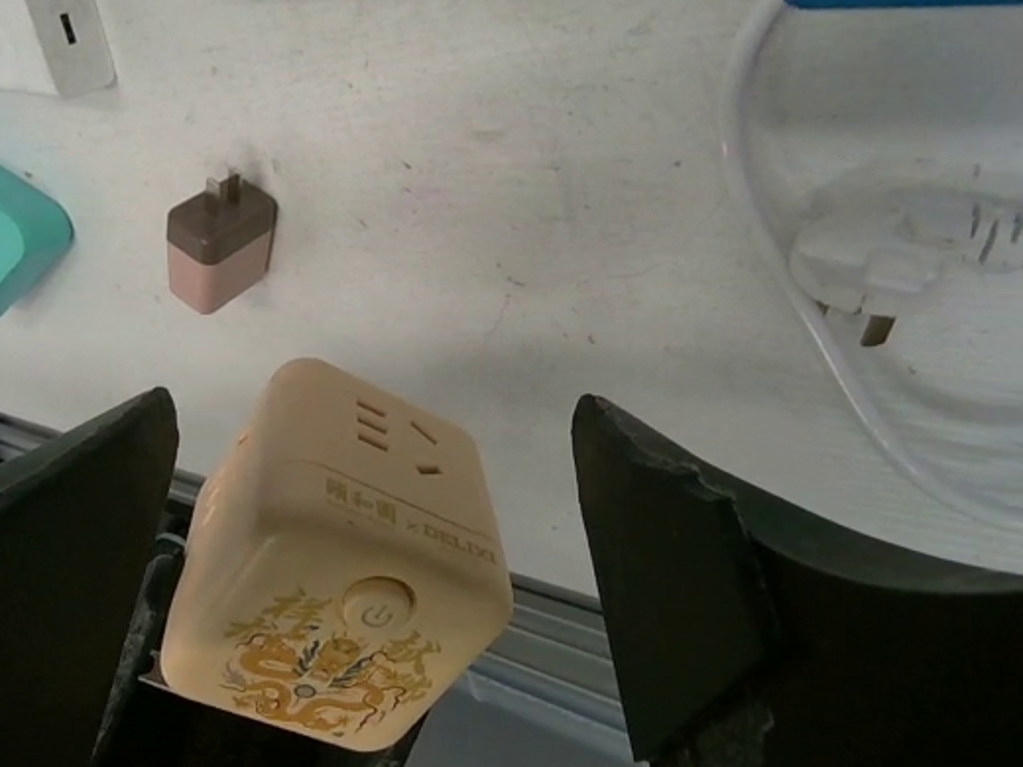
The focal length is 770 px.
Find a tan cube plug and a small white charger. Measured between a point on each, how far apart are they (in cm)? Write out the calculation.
Tan cube plug: at (347, 581), depth ≈ 14.1 cm
Small white charger: at (26, 10), depth ≈ 30.8 cm
Gap across the image ≈ 22.5 cm
Depth gap = 30.8 − 14.1 = 16.7 cm
Straight-line distance = √(gap across the image² + depth gap²) = √(22.5² + 16.7²) = 28.0 cm
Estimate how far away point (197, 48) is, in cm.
30.9
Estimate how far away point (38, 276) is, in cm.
45.6
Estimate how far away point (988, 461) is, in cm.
21.5
